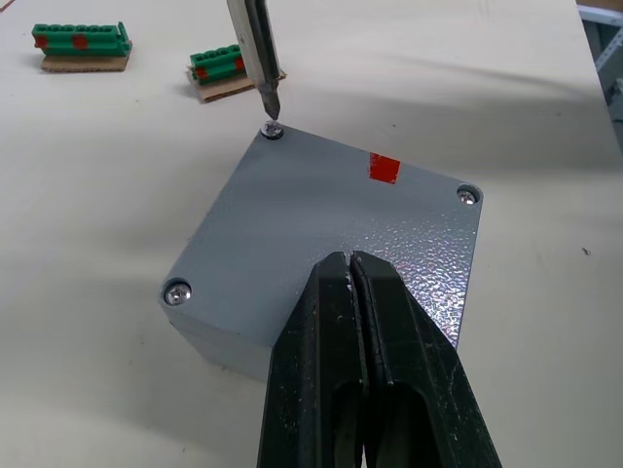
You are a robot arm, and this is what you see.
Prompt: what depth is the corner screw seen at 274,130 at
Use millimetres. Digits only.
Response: 120

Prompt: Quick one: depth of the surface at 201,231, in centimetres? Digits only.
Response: 9.4

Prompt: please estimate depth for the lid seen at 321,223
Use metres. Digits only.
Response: 0.106

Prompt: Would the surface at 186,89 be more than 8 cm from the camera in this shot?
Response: yes

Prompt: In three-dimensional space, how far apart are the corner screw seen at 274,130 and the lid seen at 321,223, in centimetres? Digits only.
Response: 3.6

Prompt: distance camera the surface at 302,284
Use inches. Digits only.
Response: 3.5

